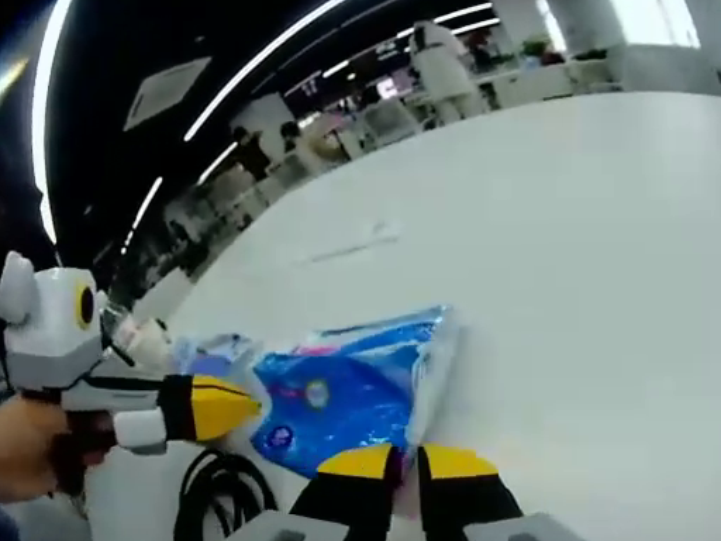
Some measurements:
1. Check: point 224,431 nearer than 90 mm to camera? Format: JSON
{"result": false}
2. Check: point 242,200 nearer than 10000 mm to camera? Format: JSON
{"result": true}
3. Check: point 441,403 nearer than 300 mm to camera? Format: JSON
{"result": true}
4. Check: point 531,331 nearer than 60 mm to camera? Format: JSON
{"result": false}
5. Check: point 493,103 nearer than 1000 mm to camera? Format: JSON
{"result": false}
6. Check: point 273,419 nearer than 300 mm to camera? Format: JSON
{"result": true}
